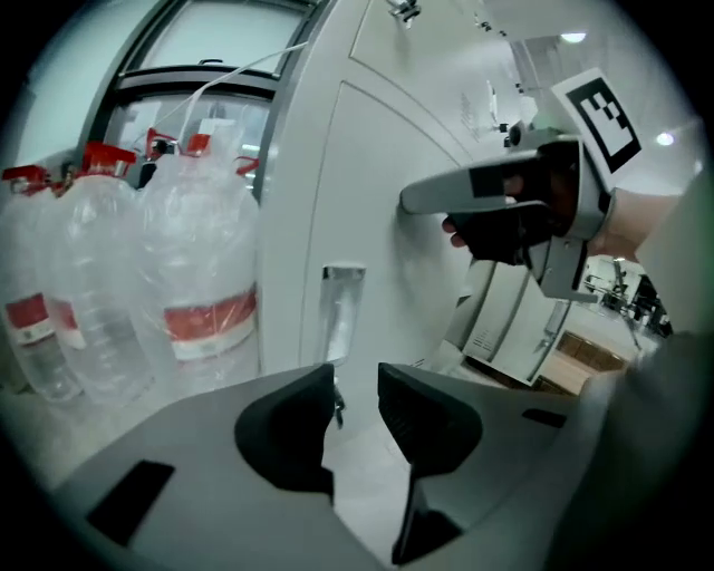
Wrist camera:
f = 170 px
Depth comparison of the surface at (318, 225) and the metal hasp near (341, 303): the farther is the metal hasp near (341, 303).
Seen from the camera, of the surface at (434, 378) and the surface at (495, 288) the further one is the surface at (495, 288).
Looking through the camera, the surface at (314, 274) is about 12.3 cm away.
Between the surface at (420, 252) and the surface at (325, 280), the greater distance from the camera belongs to the surface at (420, 252).
